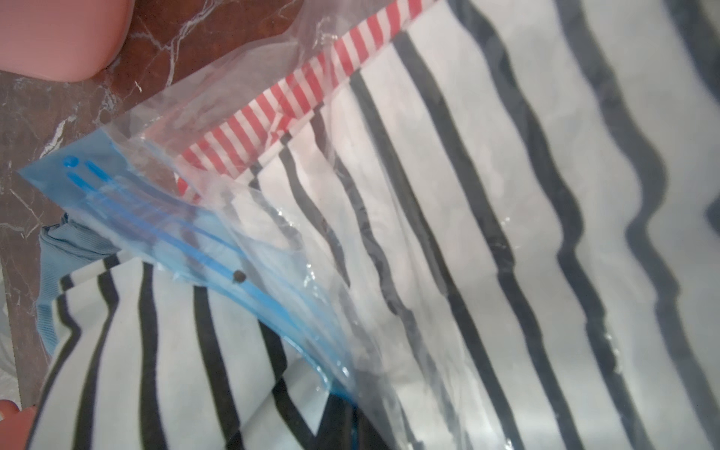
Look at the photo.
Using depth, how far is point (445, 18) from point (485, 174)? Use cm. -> 4.8
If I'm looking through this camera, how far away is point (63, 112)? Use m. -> 0.271
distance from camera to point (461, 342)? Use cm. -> 10.8
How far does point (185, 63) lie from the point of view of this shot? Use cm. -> 19.3
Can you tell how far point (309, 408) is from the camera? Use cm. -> 9.6
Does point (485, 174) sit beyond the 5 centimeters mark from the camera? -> yes
